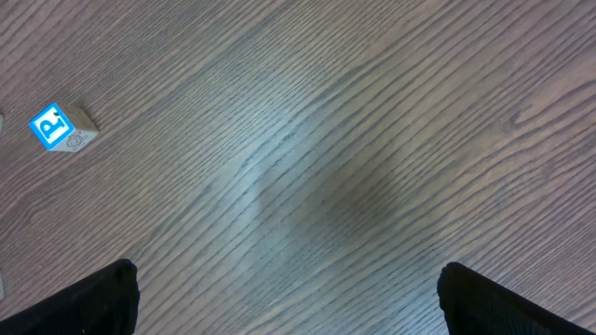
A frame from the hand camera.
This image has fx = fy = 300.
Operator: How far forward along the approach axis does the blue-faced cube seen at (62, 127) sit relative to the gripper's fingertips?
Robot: About 16.7 cm.
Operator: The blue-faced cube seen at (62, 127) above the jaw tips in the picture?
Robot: Yes.
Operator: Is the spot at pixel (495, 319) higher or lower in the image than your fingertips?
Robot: In the image, the spot at pixel (495, 319) appears lower than the fingertips.
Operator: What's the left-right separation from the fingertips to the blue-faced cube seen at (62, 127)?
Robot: Should be 19.4 cm left.
